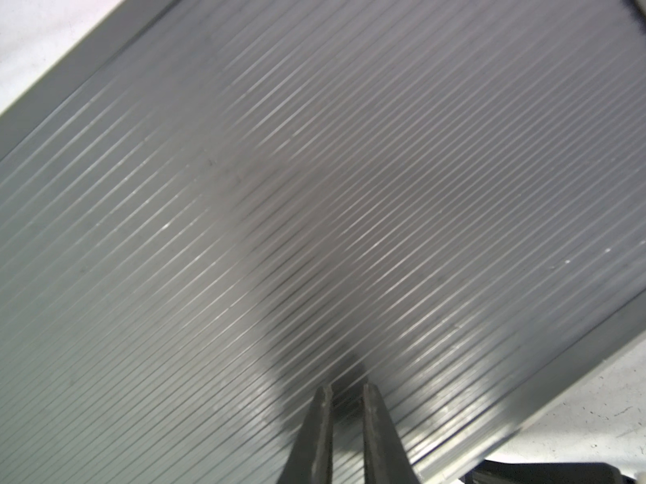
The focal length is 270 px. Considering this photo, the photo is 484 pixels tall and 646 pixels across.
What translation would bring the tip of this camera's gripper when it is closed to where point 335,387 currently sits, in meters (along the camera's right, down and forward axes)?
(0.001, 0.004, 0.013)

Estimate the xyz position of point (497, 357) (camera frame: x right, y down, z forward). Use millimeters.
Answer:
(65, 40, 98)

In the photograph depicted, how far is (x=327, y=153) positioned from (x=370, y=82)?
0.030m

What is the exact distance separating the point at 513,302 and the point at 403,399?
5.3 cm

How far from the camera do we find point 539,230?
3.70 inches

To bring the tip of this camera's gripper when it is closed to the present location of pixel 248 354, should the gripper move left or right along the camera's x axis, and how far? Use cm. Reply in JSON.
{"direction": "left", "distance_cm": 3.4}

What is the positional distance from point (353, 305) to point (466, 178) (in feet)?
0.200

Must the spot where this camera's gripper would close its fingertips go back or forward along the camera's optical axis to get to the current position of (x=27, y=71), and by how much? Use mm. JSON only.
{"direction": "forward", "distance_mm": 23}

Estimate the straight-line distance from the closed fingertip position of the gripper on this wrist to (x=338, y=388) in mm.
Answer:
13

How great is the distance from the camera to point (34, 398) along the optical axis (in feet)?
0.376

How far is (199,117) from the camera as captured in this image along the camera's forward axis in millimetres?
106

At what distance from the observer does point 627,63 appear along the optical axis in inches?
3.67

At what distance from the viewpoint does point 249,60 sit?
10.3 centimetres

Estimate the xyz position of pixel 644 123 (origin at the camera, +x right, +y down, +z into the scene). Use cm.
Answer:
(11.7, -4.0, 9.3)

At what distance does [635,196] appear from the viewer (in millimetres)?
91

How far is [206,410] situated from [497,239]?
0.130 metres

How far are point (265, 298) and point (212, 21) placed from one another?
10.0 centimetres

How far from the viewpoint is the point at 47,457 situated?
11.3cm

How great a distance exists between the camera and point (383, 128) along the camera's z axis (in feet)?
0.326

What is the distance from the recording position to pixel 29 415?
0.115 m

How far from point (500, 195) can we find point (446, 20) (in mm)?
63

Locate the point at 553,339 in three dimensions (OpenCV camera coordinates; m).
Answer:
(0.085, 0.034, 0.096)
